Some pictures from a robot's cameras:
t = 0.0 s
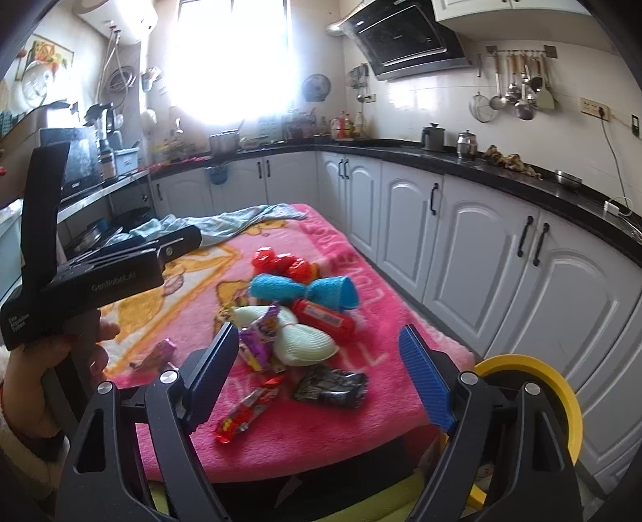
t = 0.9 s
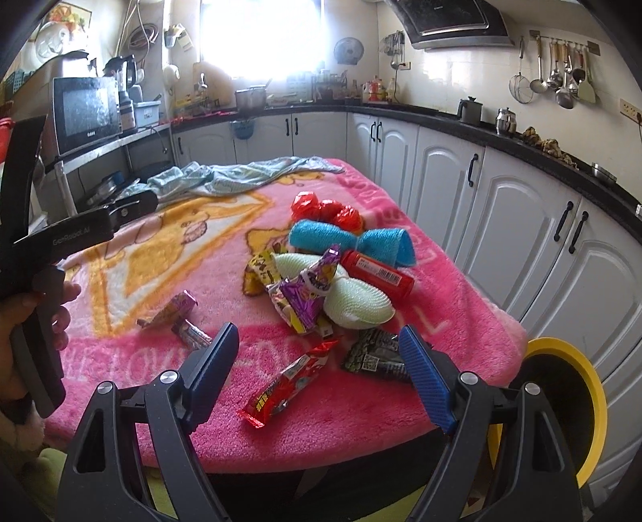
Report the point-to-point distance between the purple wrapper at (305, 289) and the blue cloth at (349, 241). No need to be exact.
About 0.11 m.

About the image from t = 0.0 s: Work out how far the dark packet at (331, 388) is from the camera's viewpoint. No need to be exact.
Looks like 0.24 m.

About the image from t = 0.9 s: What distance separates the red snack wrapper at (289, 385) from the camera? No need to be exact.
About 0.19 m from the camera.

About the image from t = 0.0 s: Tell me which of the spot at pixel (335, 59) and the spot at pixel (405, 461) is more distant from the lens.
The spot at pixel (335, 59) is further.

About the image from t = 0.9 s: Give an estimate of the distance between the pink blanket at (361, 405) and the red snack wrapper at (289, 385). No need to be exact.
Close to 0.06 m.

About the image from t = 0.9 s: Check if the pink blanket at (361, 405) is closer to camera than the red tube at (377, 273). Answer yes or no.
Yes.

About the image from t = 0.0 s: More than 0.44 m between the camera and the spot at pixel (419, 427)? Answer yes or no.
No.

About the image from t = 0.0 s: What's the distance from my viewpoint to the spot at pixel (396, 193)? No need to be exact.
The depth is 1.07 m.

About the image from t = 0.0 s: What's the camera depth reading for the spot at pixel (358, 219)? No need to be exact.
I'd say 1.47 m.

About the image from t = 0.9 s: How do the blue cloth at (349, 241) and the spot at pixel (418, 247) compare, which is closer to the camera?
The blue cloth at (349, 241) is closer to the camera.

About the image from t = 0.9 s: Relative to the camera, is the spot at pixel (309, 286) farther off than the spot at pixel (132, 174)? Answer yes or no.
No.

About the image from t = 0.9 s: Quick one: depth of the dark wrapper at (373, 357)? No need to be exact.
0.21 m or so.

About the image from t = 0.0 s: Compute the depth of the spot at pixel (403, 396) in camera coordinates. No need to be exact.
Estimated at 0.24 m.

